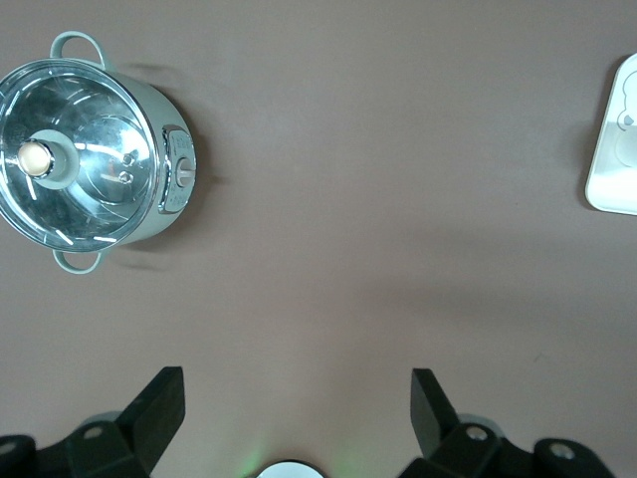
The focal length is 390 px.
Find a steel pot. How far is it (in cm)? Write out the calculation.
Location: (98, 163)
Endpoints: (20, 231), (143, 84)
Span in the image = √((143 − 20)² + (231 − 84)²) = 192 px
Real span ≈ 25.5 cm
Distance = focal length × real span ÷ span in the image = 390 × 25.5 ÷ 192 = 51.8 cm
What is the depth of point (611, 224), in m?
0.578
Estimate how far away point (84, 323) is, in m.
0.678
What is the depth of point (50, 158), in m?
0.432
